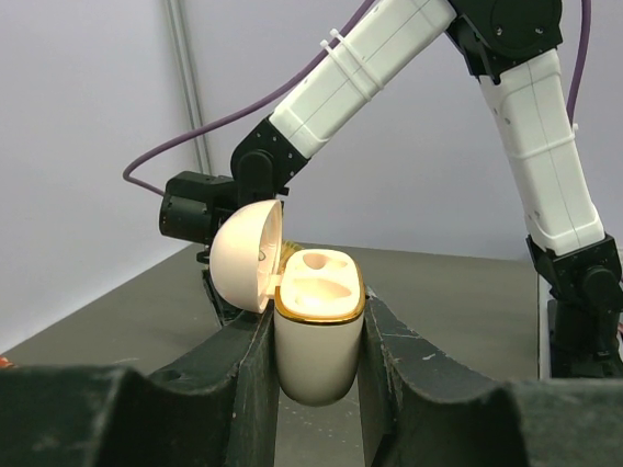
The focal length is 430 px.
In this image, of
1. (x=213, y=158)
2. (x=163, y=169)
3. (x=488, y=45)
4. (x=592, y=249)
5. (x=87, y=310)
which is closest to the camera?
(x=488, y=45)

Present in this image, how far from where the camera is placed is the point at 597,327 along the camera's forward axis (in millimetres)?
450

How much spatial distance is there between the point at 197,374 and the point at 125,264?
856 millimetres

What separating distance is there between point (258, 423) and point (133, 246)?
33.95 inches

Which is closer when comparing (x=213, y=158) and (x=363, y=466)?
(x=363, y=466)

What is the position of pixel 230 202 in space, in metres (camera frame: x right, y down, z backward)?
(-0.081, -0.032, -0.435)

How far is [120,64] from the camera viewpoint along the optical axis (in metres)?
0.82

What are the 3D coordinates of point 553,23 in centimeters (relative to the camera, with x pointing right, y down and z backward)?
(19.5, -17.0, -34.2)

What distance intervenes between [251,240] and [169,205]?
351 millimetres

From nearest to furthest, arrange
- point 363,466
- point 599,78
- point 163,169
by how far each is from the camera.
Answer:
point 363,466, point 599,78, point 163,169

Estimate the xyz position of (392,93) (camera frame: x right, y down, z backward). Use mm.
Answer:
(147, -255, -782)

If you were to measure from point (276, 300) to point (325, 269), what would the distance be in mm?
19

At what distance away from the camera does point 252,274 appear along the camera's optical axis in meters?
0.10

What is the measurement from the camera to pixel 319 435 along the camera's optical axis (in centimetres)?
42.5

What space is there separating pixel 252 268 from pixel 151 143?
2.875 feet

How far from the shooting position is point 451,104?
2.444 feet

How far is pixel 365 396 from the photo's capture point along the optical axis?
105mm

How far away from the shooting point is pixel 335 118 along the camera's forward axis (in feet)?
1.28

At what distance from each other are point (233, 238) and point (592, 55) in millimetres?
746

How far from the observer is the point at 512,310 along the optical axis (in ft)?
1.96

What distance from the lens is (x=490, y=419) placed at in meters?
0.04

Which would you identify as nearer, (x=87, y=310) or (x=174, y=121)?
(x=87, y=310)

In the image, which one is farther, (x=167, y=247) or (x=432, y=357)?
(x=167, y=247)
